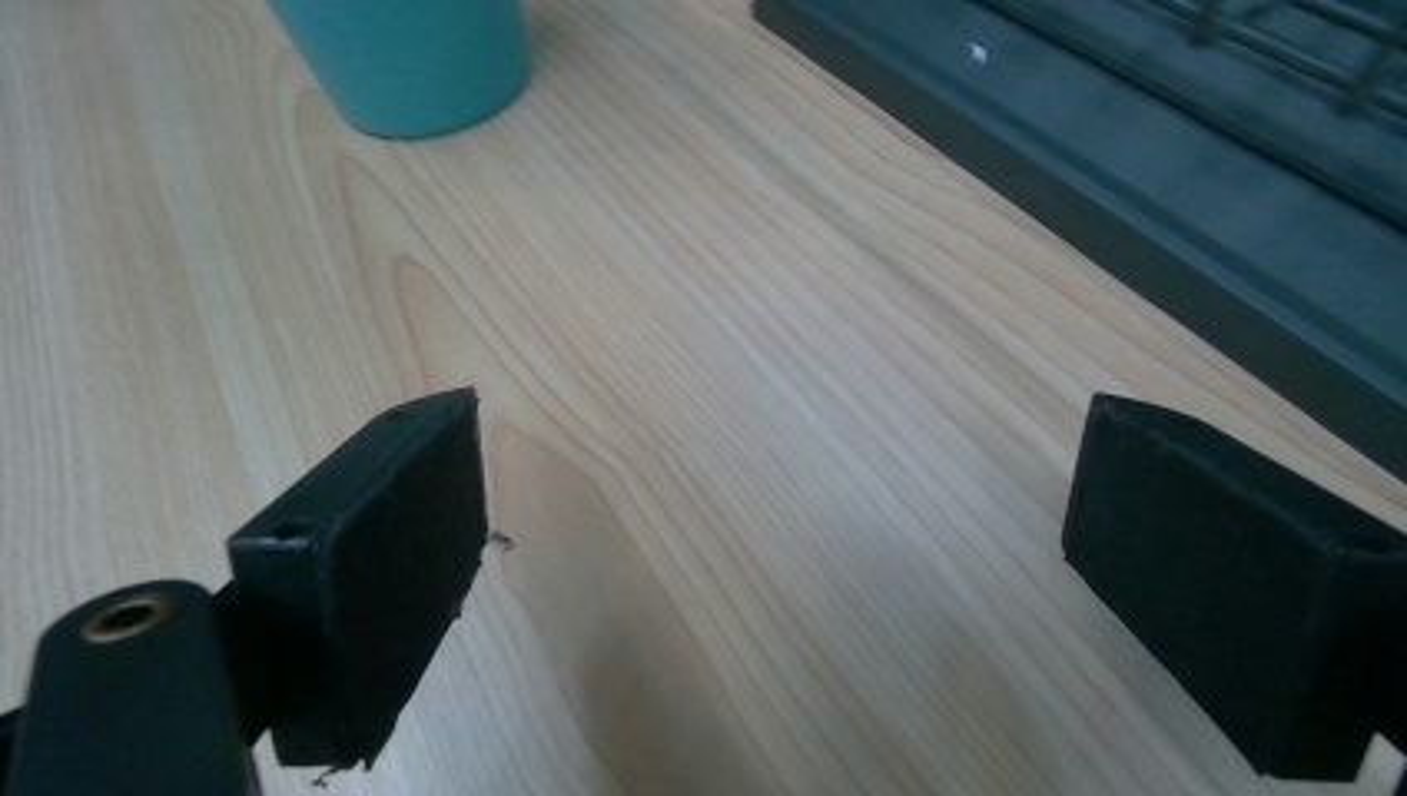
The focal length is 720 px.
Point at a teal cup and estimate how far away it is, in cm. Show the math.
Position in the image: (416, 61)
Edge pixels: (310, 69), (529, 69)
Size in the image = 529 - 310 = 219 px
Real size ≈ 5.7 cm
Distance from the camera = focal length * real size / size in the image = 720 * 5.7 / 219 = 18.7 cm
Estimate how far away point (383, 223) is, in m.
0.18
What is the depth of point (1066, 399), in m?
0.14
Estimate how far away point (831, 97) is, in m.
0.20
